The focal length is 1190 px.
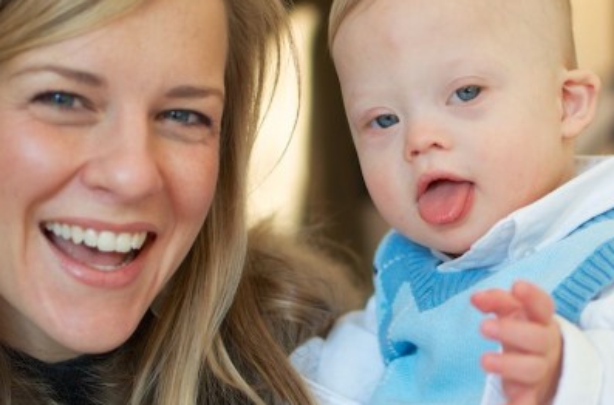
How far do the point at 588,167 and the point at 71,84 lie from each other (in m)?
0.59

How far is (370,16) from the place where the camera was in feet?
4.40

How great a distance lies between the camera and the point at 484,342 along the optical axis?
4.11 feet

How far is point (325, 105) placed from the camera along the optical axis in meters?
4.23

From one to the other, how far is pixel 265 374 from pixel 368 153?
0.33 m

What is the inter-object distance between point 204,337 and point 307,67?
283cm

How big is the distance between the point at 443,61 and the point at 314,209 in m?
2.19

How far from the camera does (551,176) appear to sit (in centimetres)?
131

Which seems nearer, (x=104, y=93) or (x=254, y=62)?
(x=104, y=93)

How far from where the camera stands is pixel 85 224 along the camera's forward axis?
1.32 m

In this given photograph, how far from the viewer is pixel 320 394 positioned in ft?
4.96

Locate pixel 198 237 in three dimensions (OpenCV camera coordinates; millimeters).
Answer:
(-139, 45, 1542)

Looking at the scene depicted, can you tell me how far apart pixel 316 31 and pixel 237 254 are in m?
2.63

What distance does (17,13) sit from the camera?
4.24ft

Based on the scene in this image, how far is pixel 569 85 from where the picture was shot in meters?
1.33

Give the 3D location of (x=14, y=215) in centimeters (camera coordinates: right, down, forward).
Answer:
(-31, 1, 130)

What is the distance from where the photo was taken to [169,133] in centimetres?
138

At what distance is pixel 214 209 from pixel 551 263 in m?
0.50

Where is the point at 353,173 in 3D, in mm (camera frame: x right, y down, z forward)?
(171, -105, 4386)

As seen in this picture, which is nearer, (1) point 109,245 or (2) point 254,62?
(1) point 109,245
